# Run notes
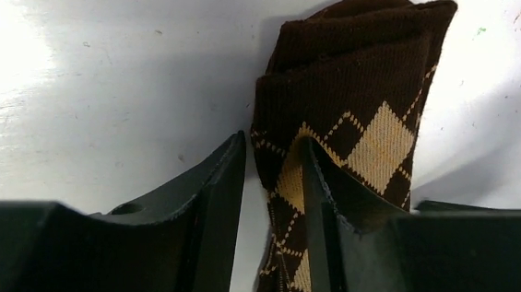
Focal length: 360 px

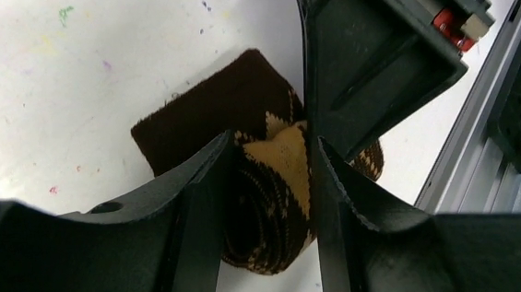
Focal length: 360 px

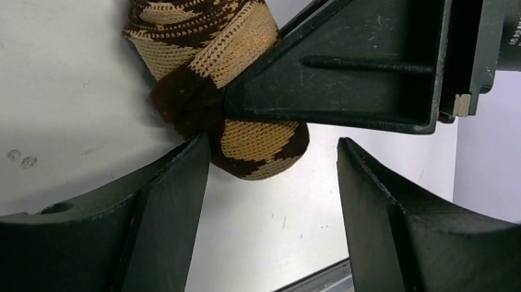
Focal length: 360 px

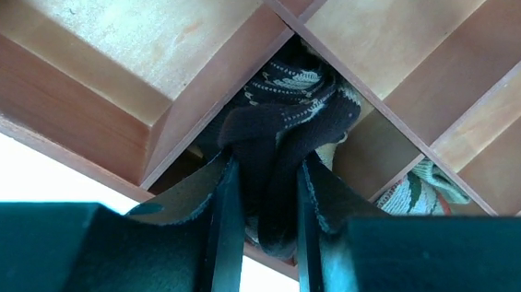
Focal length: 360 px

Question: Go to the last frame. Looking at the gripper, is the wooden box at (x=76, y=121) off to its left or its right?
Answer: left

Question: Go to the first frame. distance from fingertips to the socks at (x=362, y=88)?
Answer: 4.3 centimetres

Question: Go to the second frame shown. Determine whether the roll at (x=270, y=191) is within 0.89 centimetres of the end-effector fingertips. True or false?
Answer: false

